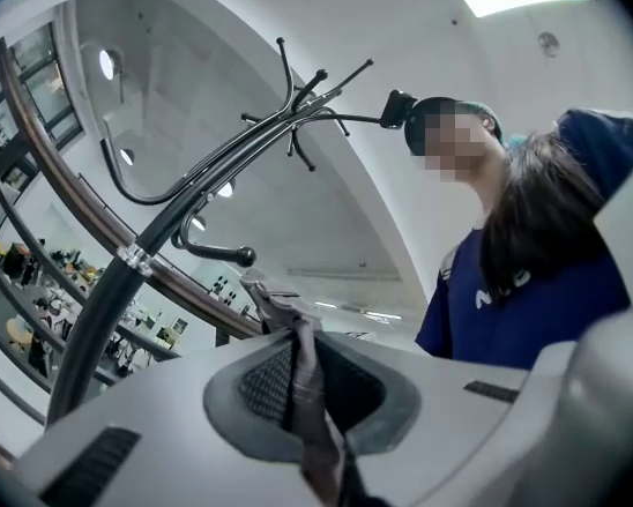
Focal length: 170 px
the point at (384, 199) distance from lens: 1.3 meters
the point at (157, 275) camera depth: 0.4 meters
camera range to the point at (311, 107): 0.3 meters
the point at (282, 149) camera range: 2.6 meters
